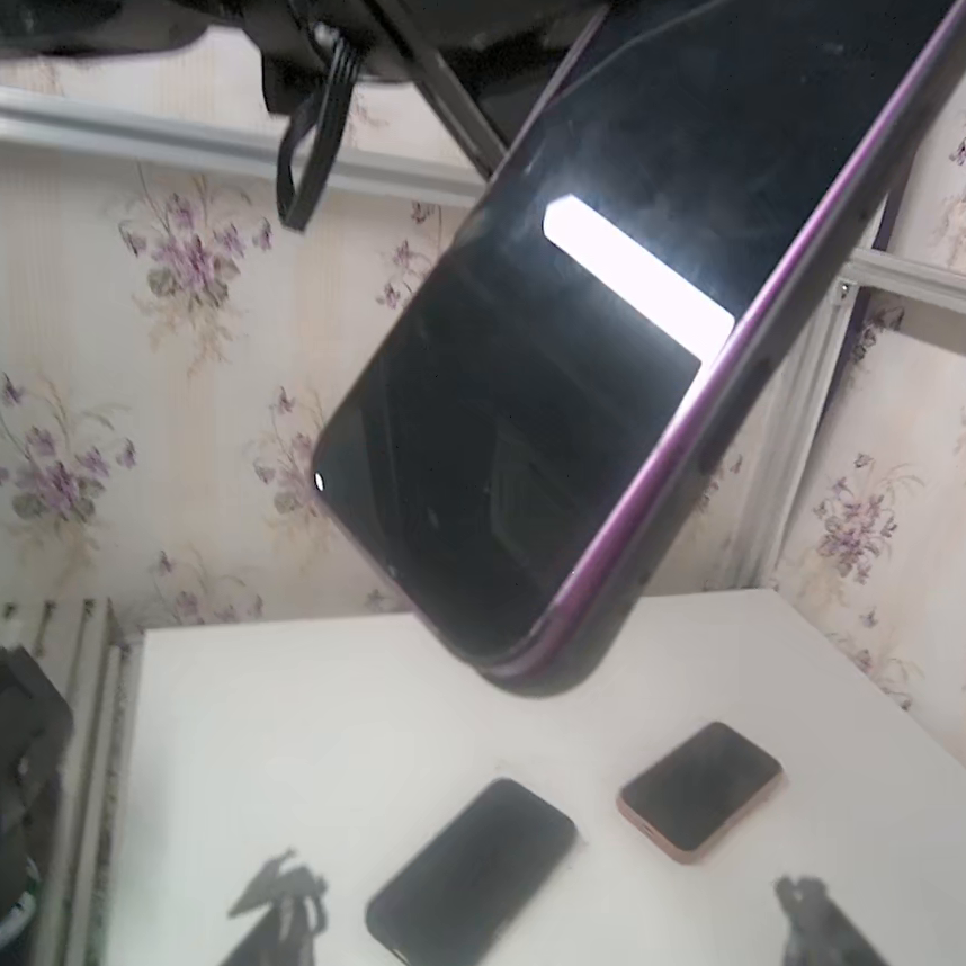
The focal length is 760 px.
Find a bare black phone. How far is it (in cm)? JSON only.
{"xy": [443, 909], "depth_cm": 47.5}
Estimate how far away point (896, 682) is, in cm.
80.8
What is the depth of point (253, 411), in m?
0.692
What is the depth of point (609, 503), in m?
0.108
